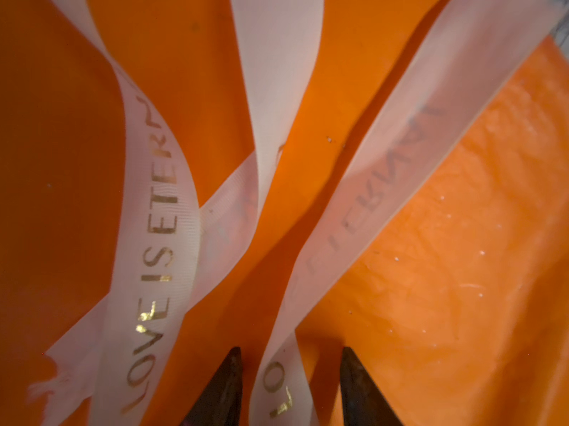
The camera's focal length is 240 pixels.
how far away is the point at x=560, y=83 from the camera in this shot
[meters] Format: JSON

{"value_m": 0.075}

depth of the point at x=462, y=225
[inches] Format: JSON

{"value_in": 3.2}

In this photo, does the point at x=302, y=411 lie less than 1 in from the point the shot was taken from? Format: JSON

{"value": false}

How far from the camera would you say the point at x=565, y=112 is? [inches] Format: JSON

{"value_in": 3.0}

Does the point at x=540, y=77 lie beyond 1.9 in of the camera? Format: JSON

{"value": true}

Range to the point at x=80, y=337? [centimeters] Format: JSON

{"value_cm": 9.1}

